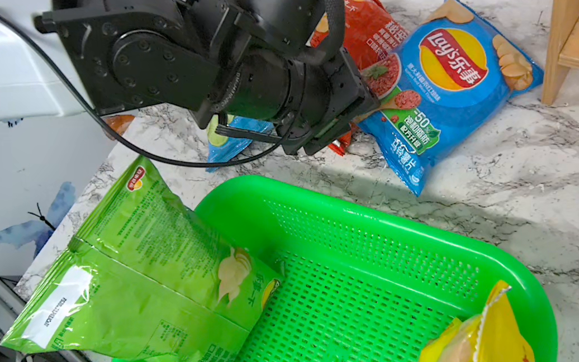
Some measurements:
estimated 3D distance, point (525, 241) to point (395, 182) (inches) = 6.4
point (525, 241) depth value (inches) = 14.0
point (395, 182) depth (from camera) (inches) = 18.0
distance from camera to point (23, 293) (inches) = 26.6
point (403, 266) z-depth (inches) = 14.5
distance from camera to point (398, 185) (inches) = 17.8
